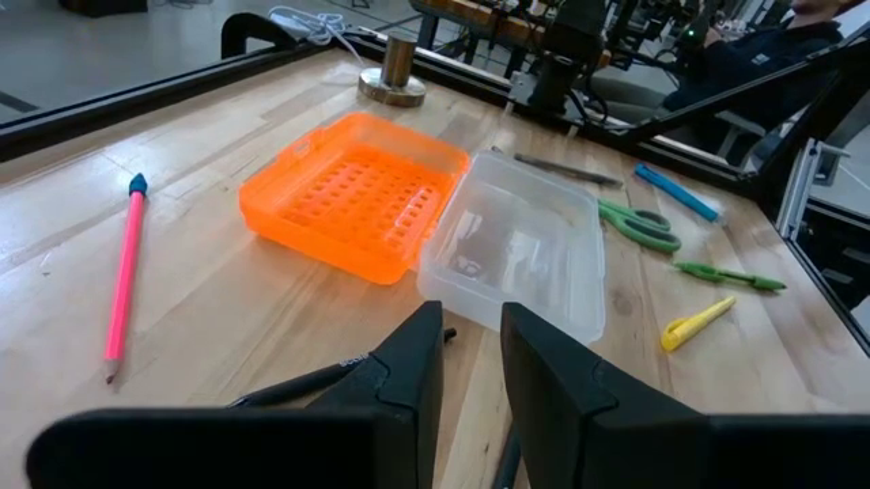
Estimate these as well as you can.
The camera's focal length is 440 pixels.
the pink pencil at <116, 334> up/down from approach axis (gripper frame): 6.4 cm down
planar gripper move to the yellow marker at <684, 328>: 19.1 cm right and 12.9 cm down
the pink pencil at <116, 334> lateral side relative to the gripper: Left
